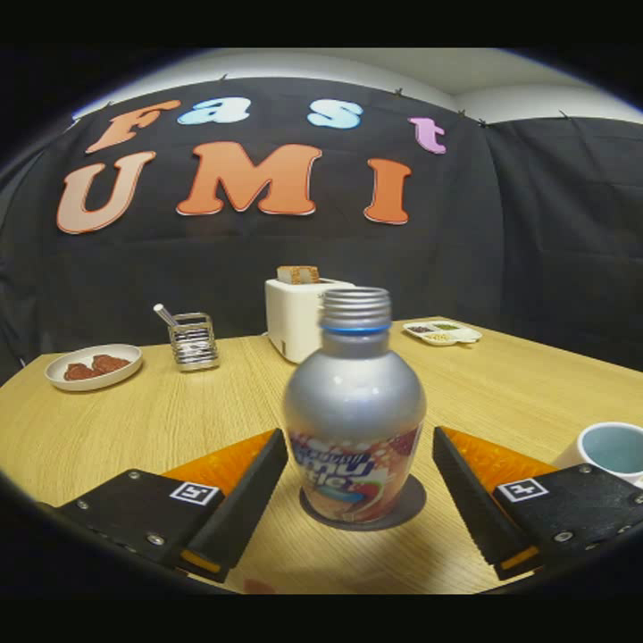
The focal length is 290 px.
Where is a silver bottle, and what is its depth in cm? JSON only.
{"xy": [354, 411], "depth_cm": 11.3}
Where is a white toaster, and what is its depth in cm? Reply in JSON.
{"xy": [299, 317], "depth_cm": 41.2}
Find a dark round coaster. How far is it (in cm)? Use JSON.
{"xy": [410, 509], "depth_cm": 16.3}
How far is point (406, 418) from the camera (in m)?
0.121
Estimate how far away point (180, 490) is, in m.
0.074
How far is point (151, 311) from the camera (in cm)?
54.1
